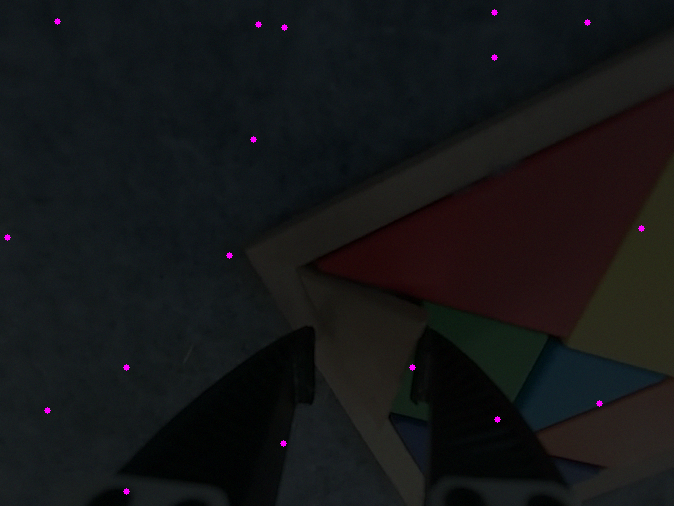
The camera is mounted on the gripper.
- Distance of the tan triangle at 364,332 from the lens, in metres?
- The tan triangle at 364,332 sits about 0.119 meters away.
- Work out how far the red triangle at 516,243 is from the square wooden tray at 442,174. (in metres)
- Roughly 0.024 meters.
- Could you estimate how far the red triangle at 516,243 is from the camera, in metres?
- About 0.112 meters.
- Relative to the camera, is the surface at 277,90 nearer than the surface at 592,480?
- yes
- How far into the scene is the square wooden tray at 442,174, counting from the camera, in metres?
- That's 0.108 meters.
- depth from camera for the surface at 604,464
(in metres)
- I'd estimate 0.143 meters.
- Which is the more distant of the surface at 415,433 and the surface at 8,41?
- Looks like the surface at 415,433.
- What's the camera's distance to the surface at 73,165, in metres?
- 0.111 meters.
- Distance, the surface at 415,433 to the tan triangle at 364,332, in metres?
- The distance is about 0.040 meters.
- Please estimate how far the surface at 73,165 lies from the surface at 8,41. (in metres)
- The distance is about 0.028 meters.
